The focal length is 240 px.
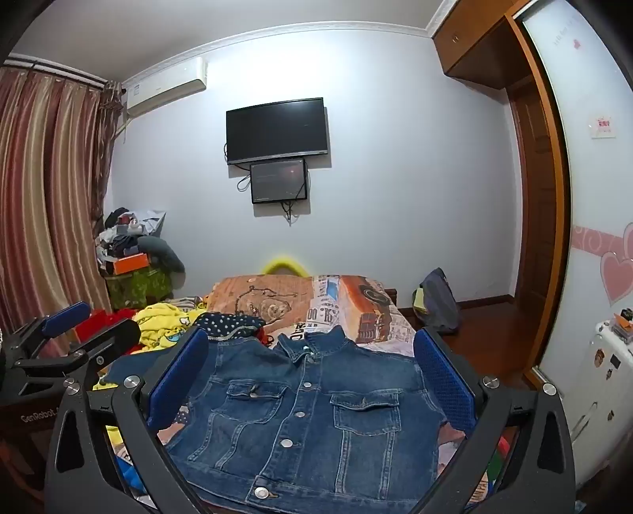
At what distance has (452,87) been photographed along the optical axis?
1.36 metres

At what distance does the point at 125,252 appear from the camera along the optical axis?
136.5cm

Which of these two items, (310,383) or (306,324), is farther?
(306,324)

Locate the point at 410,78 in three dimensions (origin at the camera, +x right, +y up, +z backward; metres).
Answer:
(0.804, 1.454, -1.380)

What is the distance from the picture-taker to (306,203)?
1689 millimetres

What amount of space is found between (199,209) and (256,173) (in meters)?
0.56

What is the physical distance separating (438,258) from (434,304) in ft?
1.29

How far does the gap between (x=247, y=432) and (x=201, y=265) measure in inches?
69.35

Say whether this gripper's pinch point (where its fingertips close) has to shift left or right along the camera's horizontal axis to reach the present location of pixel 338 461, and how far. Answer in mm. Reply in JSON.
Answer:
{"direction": "right", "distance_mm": 37}

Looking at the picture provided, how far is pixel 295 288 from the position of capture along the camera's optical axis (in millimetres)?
1043

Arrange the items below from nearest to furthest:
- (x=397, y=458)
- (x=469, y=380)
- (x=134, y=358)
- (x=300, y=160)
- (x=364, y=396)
(x=469, y=380) → (x=397, y=458) → (x=364, y=396) → (x=134, y=358) → (x=300, y=160)

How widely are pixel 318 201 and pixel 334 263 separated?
467 mm

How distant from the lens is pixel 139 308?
1467 mm

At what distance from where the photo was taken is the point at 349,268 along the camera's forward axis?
5.858 feet

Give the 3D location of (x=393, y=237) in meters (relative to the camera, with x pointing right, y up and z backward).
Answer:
(0.622, 0.184, -1.709)

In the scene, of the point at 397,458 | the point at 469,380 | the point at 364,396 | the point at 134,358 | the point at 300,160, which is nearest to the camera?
the point at 469,380

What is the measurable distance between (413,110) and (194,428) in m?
2.08

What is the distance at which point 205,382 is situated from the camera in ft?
1.55

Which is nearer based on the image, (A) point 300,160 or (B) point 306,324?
(B) point 306,324

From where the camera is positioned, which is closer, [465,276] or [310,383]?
[310,383]

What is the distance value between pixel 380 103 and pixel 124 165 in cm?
230.5

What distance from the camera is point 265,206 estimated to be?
67.38 inches

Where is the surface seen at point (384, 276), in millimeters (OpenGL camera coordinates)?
(576, -104, -1785)

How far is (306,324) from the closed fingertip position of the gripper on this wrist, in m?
0.65

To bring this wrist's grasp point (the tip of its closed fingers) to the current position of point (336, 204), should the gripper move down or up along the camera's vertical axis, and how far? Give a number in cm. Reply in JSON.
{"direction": "up", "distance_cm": 45.0}

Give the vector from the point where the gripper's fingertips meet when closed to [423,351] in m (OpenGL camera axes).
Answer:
(0.052, -0.005, 0.030)

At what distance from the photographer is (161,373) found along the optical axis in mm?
69
